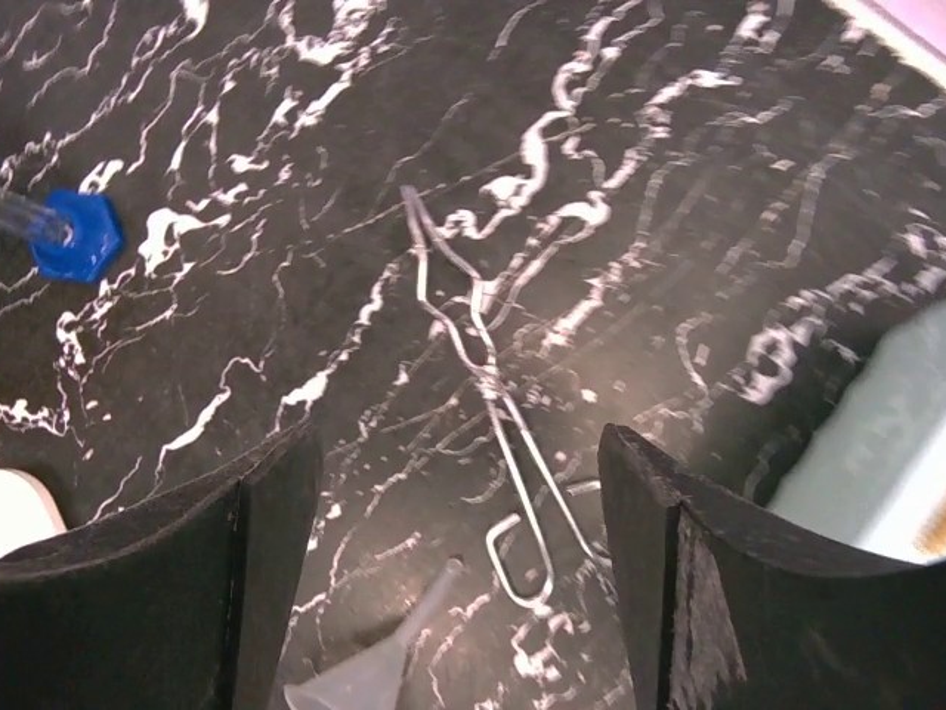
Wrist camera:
Along the camera's depth axis, the bin at (929,428) relative to the scissors at (492,385) is closer.
To reach the scissors at (492,385), the bin at (929,428) would have to move horizontally in the image, toward the left.
